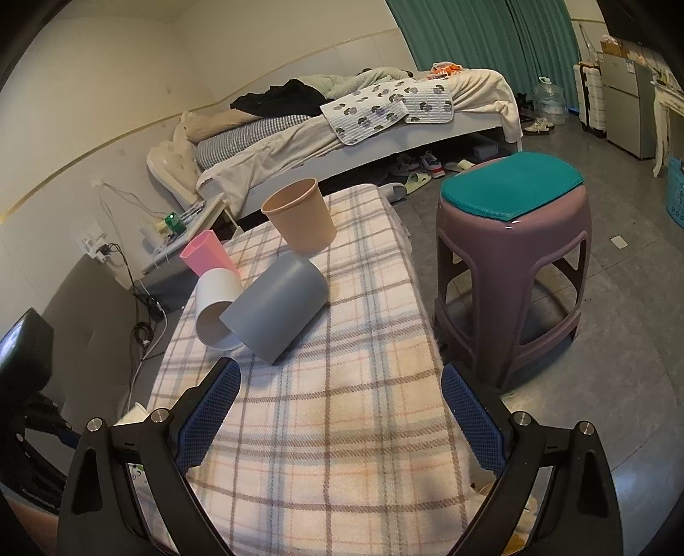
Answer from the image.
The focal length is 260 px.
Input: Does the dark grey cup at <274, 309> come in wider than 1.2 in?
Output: Yes
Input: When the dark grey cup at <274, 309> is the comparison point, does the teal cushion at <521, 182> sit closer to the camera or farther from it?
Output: Farther
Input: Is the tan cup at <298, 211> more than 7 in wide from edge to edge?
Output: No
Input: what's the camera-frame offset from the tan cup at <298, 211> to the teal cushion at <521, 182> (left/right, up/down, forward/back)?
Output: Right 15.1 in, up 3.7 in, forward 1.9 in
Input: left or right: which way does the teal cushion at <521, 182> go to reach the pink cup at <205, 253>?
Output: Left
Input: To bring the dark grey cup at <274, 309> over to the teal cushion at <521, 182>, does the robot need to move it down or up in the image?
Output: Up
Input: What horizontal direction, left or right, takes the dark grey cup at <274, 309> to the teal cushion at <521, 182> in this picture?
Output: Right
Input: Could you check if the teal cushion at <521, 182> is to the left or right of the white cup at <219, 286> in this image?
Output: Right
